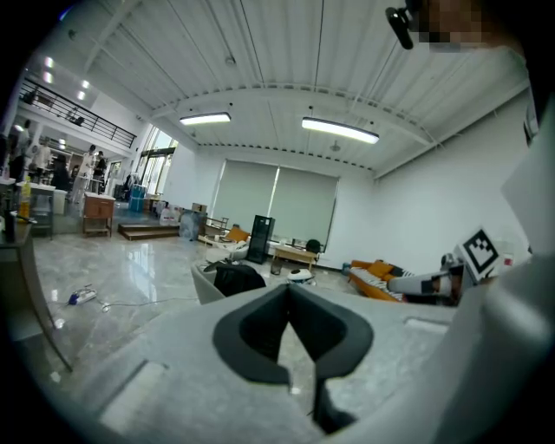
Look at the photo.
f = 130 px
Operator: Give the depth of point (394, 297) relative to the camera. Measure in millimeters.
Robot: 1278 mm
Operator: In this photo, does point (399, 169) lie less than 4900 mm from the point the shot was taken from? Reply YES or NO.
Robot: YES
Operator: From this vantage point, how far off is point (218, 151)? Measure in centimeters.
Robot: 357.6 cm
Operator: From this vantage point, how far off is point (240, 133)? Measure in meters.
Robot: 2.773 m
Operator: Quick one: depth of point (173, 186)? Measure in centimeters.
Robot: 368.3 cm
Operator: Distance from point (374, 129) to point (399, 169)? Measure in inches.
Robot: 48.6 in
